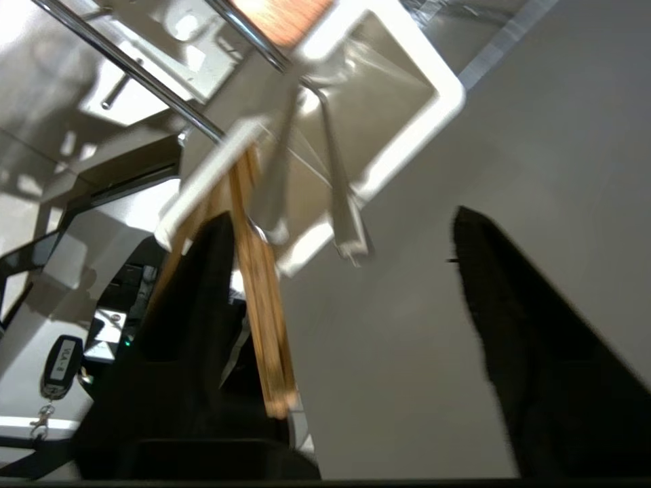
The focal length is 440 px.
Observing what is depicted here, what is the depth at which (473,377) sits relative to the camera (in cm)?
21.9

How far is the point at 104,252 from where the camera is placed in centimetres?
60.8

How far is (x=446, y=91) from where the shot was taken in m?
0.227

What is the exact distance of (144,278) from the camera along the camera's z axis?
2.182 ft

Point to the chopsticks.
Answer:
(260, 291)

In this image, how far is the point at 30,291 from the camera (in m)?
0.623

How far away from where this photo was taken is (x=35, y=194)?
797mm

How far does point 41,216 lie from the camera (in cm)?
81.8

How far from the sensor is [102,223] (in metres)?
0.592
